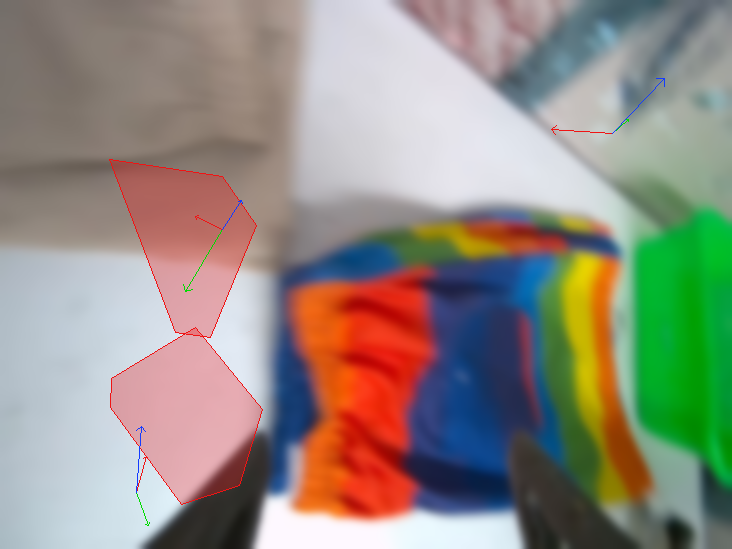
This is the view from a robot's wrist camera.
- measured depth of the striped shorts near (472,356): 28 cm
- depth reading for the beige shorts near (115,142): 20 cm
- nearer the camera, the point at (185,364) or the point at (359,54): the point at (185,364)
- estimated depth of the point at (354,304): 22 cm
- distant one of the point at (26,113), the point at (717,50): the point at (717,50)
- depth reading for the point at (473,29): 39 cm
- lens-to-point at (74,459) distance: 20 cm
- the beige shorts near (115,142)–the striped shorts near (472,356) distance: 30 cm
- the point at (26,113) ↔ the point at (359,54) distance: 26 cm
